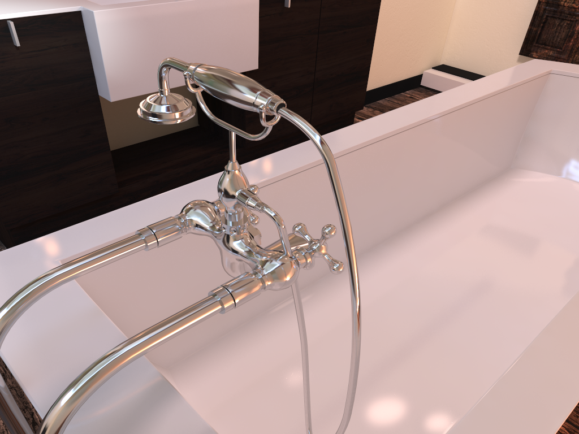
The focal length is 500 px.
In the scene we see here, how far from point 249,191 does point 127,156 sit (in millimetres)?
1717

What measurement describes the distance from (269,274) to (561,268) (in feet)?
4.05

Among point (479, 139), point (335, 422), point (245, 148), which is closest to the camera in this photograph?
point (335, 422)

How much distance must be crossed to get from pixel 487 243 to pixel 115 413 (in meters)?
1.29

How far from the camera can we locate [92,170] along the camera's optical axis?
5.81 feet

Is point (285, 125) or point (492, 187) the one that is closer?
point (492, 187)

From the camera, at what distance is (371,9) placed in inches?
93.3

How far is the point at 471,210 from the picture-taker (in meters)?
1.74

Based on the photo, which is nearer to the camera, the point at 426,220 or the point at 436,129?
the point at 436,129

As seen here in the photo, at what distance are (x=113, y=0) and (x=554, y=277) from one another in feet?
5.60

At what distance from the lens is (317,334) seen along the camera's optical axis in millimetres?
1236

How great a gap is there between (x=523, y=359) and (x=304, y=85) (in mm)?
1844

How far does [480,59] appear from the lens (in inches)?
139

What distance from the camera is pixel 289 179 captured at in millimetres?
1136

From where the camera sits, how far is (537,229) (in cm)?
166

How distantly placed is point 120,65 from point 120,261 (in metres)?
0.90

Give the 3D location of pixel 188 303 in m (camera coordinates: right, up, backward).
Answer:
(-0.22, -0.15, -1.11)

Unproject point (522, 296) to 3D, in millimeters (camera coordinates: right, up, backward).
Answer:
(644, -164, -1383)

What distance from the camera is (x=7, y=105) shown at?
1471 millimetres

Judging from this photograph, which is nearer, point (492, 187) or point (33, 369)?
point (33, 369)

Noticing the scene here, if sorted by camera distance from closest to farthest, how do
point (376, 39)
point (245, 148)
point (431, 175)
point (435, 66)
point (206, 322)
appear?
1. point (206, 322)
2. point (431, 175)
3. point (245, 148)
4. point (376, 39)
5. point (435, 66)

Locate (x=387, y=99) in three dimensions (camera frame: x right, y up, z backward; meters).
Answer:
(0.68, 0.96, -3.47)

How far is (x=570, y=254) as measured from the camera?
1.55m
